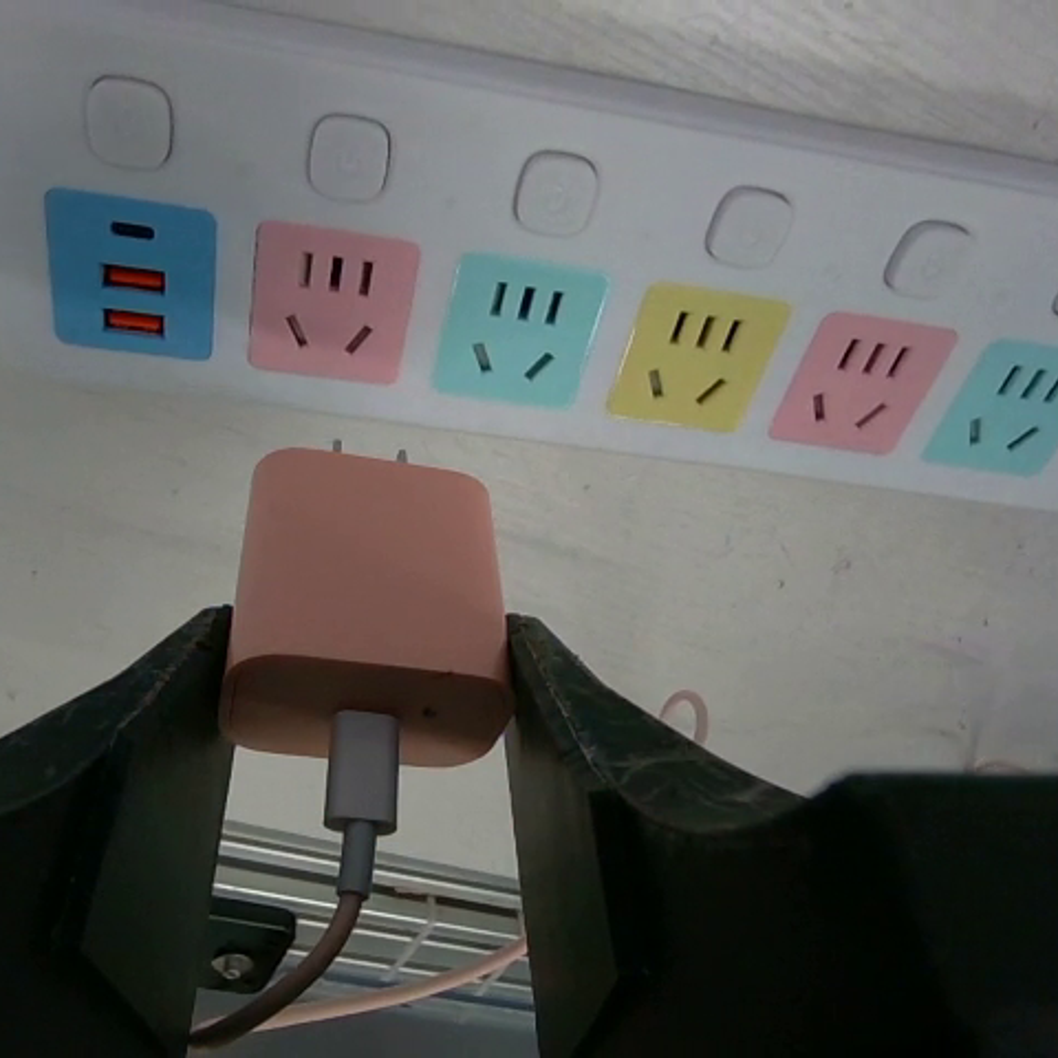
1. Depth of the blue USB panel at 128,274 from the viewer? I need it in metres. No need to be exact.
0.18
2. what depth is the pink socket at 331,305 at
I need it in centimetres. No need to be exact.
19
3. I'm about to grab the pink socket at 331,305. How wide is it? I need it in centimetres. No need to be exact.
3
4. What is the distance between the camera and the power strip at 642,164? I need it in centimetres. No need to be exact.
17
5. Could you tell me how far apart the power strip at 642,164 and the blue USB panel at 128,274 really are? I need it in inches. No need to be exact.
4
